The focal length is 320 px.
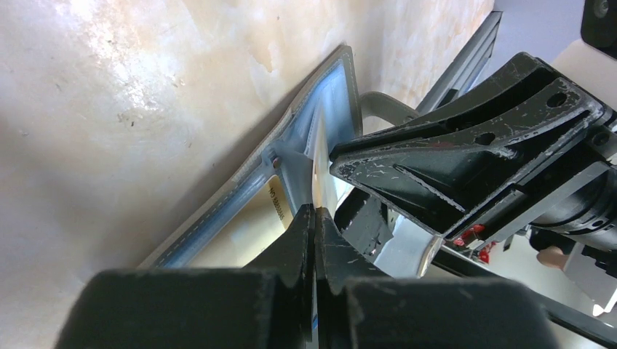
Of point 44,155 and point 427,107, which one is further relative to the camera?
point 427,107

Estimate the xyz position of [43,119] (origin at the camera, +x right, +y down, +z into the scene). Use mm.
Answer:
(-67, -14, 77)

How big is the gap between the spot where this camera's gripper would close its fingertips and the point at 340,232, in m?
0.124

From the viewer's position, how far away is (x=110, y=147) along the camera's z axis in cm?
9.2

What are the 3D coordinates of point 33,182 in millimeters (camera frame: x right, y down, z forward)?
(-72, 2, 80)

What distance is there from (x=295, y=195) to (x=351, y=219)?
130 millimetres

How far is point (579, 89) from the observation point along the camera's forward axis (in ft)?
0.449

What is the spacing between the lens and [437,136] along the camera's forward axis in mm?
164

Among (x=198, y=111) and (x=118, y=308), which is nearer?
(x=118, y=308)

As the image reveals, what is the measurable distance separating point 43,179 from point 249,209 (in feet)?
0.243

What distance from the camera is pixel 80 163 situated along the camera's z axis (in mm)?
87

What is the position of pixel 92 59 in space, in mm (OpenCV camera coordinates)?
(-57, -30, 81)

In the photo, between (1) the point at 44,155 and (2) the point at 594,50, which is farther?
(2) the point at 594,50

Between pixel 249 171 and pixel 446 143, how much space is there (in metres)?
0.099

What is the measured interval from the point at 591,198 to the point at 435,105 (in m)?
0.221

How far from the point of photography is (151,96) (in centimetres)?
9.7

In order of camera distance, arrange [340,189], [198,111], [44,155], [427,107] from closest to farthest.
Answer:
[44,155] → [198,111] → [340,189] → [427,107]

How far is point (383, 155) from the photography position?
16.6 centimetres

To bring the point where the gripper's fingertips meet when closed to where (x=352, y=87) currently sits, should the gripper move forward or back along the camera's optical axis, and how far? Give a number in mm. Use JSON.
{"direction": "forward", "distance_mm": 34}

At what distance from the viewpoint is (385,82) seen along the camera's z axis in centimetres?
23.5

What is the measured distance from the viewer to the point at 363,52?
0.632ft

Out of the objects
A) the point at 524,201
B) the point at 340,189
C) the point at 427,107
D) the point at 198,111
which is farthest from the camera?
the point at 427,107

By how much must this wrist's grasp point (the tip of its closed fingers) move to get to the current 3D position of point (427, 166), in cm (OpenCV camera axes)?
(6.1, -2.4, 2.0)

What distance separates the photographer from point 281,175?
14.9 centimetres

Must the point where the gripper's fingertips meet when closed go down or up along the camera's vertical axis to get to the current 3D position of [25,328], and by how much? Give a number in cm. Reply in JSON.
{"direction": "down", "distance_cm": 2.5}

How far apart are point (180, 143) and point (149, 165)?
1.3 cm
